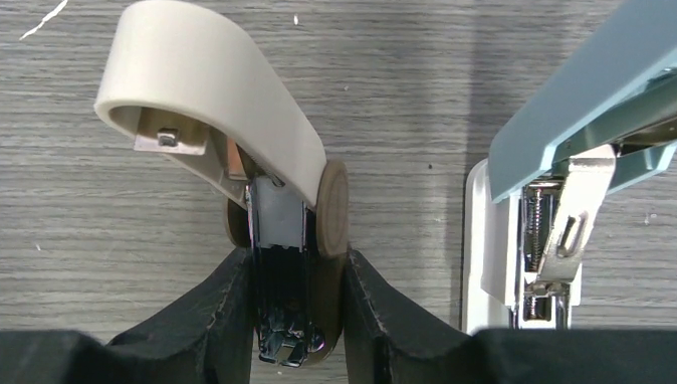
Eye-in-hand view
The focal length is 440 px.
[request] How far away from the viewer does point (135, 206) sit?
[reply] ~0.146 m.
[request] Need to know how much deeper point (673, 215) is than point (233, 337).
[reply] ~0.057 m.
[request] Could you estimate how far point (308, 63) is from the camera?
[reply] ~0.147 m.
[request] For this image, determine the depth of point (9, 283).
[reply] ~0.146 m.
